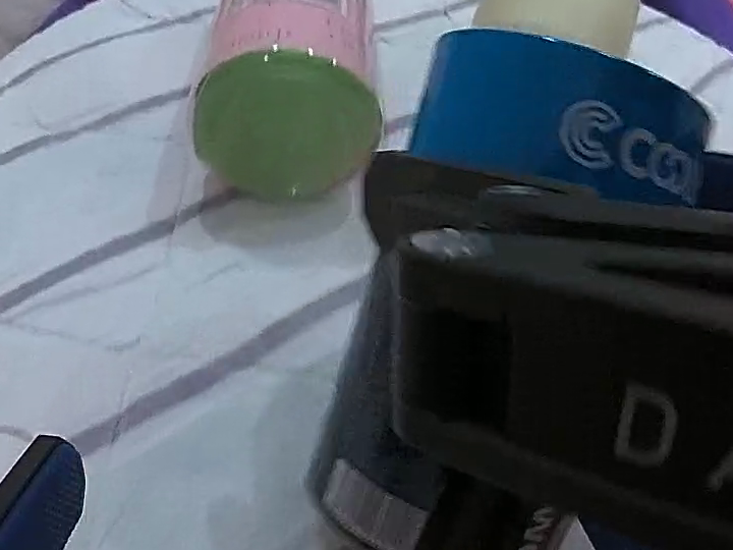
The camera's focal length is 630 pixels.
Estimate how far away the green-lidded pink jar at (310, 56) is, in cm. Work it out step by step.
Real size ≈ 5.3 cm
Edges: (209, 56), (373, 56)
Apparent size = 373 - 209 = 164 px
Depth = focal length × real size / apparent size = 630 × 5.3 / 164 = 20.4 cm
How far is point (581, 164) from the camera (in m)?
0.093
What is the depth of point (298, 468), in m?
0.160
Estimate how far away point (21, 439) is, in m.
0.156
